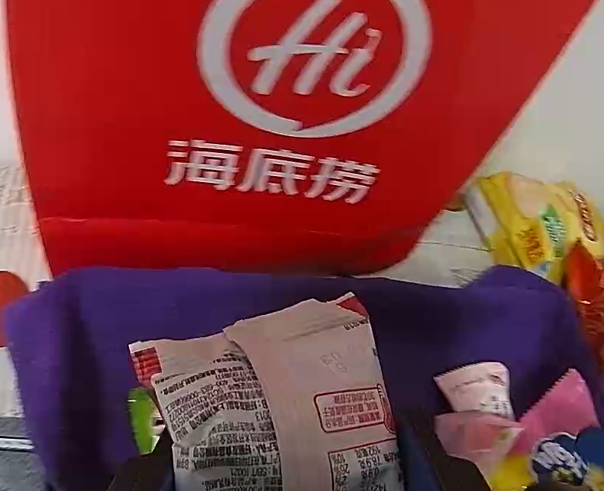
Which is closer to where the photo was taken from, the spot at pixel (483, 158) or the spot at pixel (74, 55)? The spot at pixel (74, 55)
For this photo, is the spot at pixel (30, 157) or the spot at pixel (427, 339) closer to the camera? The spot at pixel (30, 157)
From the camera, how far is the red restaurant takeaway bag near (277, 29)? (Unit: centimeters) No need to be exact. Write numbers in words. Fifteen centimetres
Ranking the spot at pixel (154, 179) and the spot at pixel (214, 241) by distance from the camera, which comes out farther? The spot at pixel (214, 241)
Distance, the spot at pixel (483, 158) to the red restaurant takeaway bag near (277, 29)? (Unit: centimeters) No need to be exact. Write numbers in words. Thirteen centimetres
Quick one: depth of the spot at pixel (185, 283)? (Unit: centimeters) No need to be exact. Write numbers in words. Twenty-two centimetres
